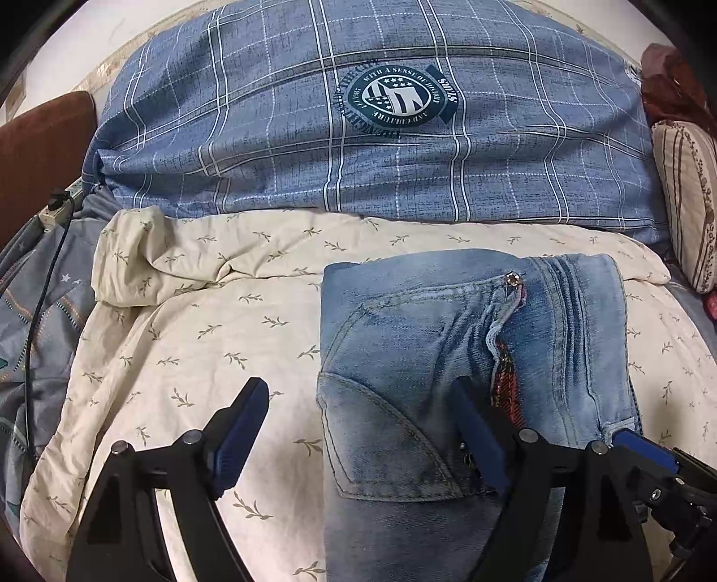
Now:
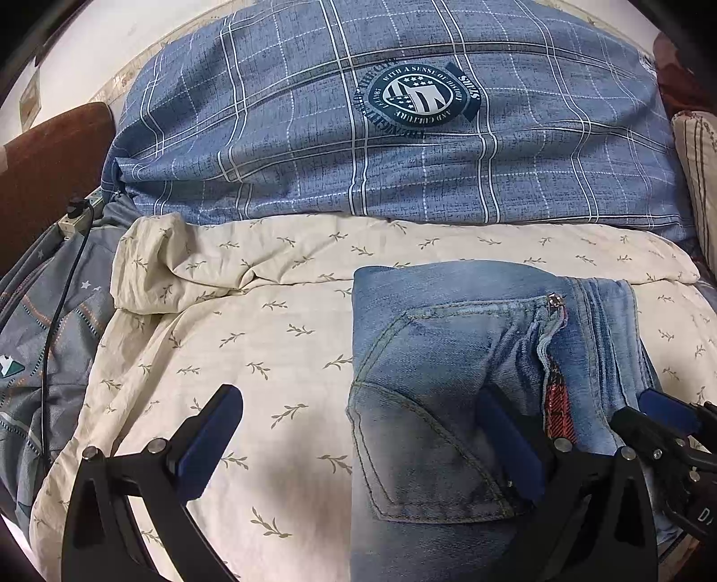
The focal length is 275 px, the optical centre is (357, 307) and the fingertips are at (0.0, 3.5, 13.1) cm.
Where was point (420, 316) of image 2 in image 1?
[375, 306]
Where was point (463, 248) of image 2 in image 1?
[432, 245]
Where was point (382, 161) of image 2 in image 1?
[357, 160]
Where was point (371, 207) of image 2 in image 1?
[345, 204]
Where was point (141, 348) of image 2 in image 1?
[122, 341]
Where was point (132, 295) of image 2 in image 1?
[113, 288]
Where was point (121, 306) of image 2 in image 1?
[102, 299]
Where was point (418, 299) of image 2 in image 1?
[375, 290]
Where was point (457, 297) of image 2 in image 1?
[412, 285]
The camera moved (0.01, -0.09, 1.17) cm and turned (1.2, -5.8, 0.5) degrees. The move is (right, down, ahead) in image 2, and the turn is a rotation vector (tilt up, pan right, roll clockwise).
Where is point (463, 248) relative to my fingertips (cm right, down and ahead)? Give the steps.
In image 1: (432, 245)
Lens distortion: small
With the camera's turn undone = (432, 245) rotated by (-1.2, 5.8, -0.5) degrees = (462, 248)
Shift in x = 462 − 463 = -1 px, too small to triangulate
Depth by eye ≈ 26.2 cm
Right of the camera ≈ 10.8 cm
Down from the camera ≈ -6.0 cm
From the fingertips = (right, down, depth) − fingertips = (10.8, -6.0, 26.2) − (0.0, 3.5, 13.1) = (10.8, -9.5, 13.1) cm
If I closed now, would that point be between the fingertips? no
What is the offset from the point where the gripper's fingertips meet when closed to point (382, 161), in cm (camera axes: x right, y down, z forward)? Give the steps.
In image 1: (357, 160)
Lens distortion: too large to triangulate
Depth by eye ≈ 28.4 cm
Right of the camera ≈ 2.9 cm
Down from the camera ≈ -16.8 cm
From the fingertips = (right, down, depth) − fingertips = (2.9, -16.8, 28.4) − (0.0, 3.5, 13.1) = (2.9, -20.3, 15.3) cm
If I closed now, would that point be between the fingertips? no
